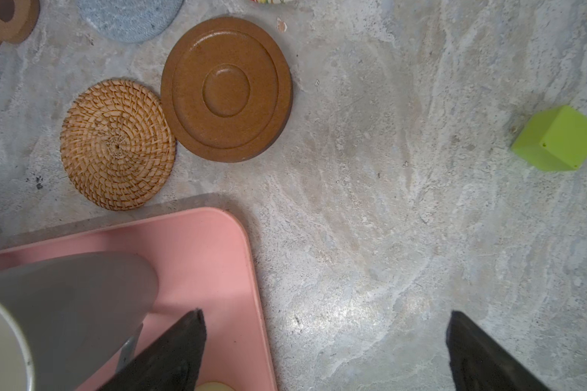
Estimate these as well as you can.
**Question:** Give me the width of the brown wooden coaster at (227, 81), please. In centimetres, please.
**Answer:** roughly 11.0 centimetres

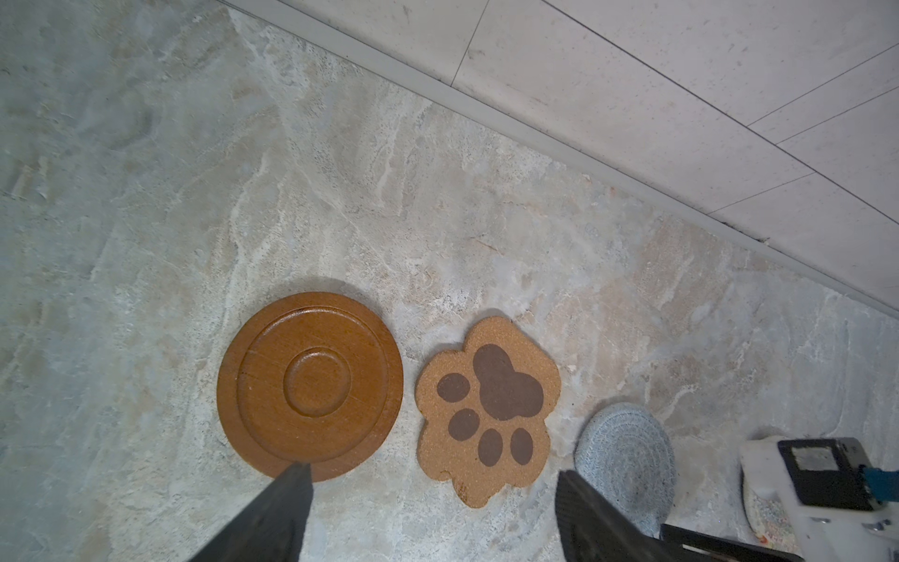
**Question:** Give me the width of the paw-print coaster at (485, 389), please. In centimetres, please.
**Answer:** roughly 11.8 centimetres

